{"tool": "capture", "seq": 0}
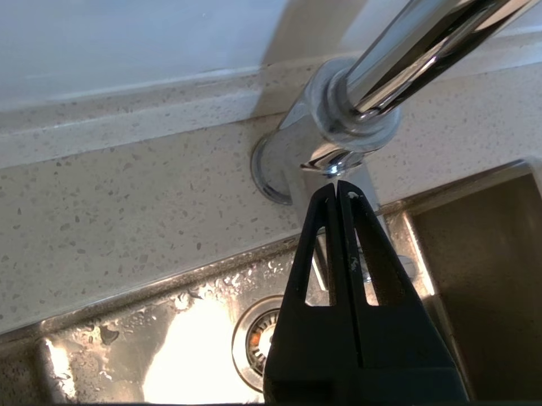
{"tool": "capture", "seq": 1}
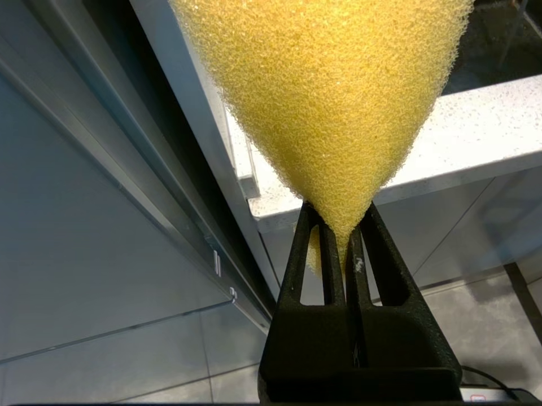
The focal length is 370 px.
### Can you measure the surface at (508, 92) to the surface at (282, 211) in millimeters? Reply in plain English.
Estimated: 303 mm.

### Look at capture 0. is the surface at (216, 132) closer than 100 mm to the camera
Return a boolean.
False

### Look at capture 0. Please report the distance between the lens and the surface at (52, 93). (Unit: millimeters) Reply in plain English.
Depth: 226 mm.

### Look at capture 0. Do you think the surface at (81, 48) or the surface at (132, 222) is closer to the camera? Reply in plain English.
The surface at (81, 48) is closer to the camera.

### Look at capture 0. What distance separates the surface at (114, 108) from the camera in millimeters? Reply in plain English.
The surface at (114, 108) sits about 236 mm away.

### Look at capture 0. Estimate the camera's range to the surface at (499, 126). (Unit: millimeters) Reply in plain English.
I'd say 346 mm.

